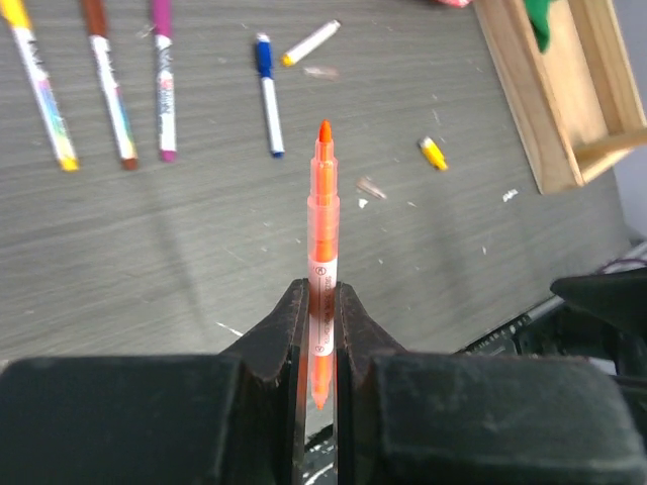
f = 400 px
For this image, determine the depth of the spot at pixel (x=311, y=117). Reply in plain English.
The spot at pixel (x=311, y=117) lies at roughly 0.383 metres from the camera.
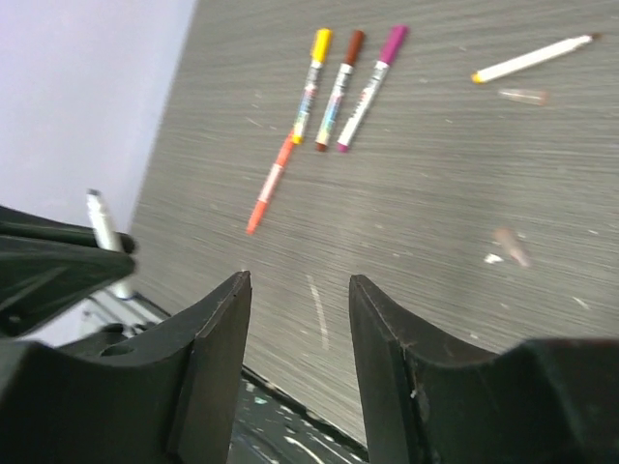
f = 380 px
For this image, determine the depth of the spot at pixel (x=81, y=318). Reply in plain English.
The spot at pixel (x=81, y=318) lies at roughly 0.703 metres from the camera.
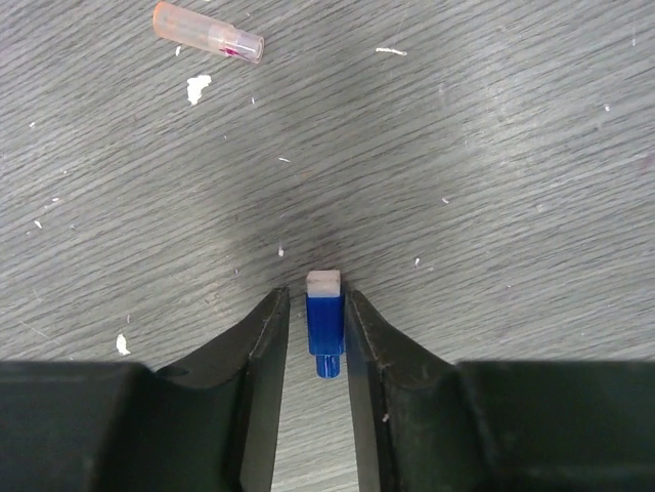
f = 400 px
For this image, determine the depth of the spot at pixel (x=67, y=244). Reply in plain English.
The spot at pixel (x=67, y=244) lies at roughly 0.155 metres from the camera.
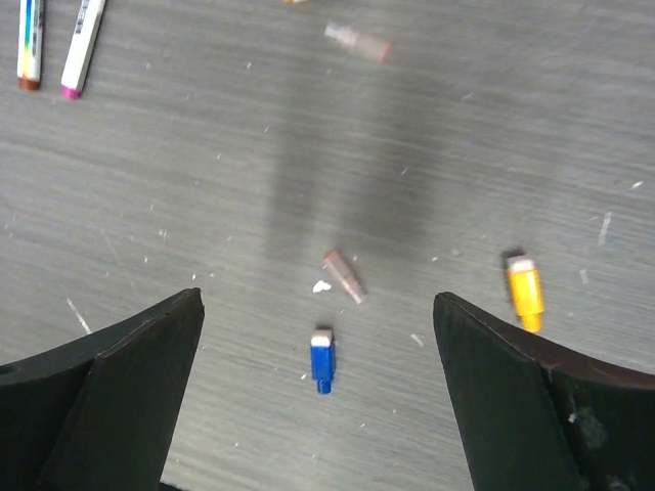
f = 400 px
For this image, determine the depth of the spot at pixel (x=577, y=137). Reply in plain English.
The spot at pixel (x=577, y=137) lies at roughly 0.197 metres from the camera.
